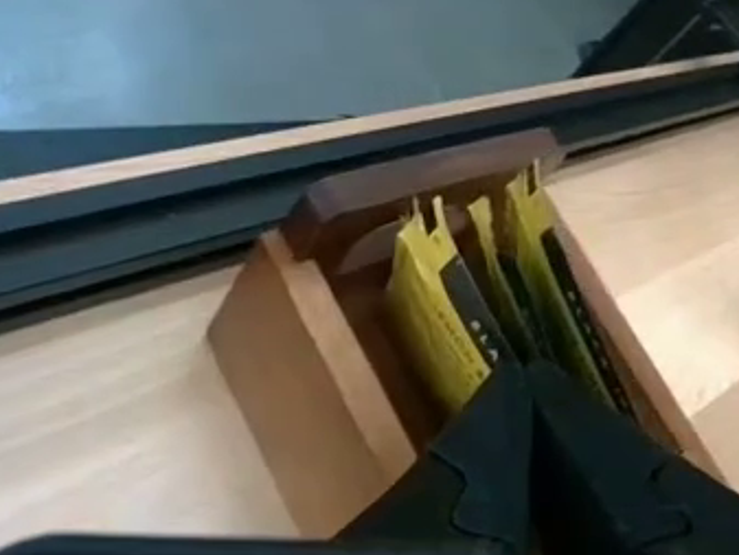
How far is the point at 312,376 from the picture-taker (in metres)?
0.14

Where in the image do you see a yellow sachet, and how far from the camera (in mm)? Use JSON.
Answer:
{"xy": [435, 310], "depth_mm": 135}

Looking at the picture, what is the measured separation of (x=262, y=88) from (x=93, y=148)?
765mm

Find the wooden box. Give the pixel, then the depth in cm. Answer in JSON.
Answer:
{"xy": [303, 358], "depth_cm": 13.9}

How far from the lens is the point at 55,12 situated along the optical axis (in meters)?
1.19

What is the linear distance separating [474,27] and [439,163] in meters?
1.59

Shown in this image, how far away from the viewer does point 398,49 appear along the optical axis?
1474 millimetres

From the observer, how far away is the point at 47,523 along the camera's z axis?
145mm

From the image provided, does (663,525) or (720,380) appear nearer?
(663,525)

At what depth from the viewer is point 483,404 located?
88 mm

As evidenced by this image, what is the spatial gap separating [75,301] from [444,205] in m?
0.09

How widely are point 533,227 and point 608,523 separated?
0.335 feet

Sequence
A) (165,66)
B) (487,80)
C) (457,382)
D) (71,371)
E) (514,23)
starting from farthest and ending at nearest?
(514,23), (487,80), (165,66), (71,371), (457,382)

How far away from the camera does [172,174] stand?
0.17m

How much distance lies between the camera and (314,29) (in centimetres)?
140.6

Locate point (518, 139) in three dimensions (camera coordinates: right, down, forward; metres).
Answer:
(0.034, -0.032, 0.161)

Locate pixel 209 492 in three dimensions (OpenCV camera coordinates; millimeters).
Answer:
(-34, 47, 159)

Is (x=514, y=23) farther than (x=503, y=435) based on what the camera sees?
Yes

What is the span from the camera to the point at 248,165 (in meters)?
0.18
